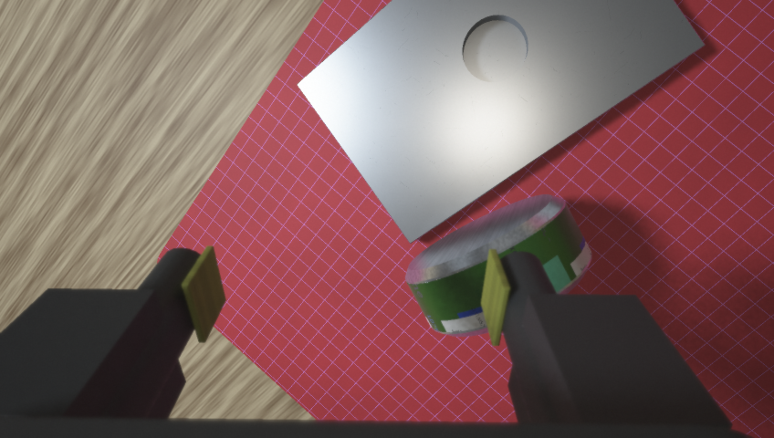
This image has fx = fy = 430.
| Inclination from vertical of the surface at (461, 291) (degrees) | 74° |
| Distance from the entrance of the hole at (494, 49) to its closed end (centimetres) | 1.0 cm |
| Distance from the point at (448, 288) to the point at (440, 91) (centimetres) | 11.2 cm |
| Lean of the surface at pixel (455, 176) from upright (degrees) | 90° |
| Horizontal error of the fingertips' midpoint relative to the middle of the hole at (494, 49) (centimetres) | 9.3 cm |
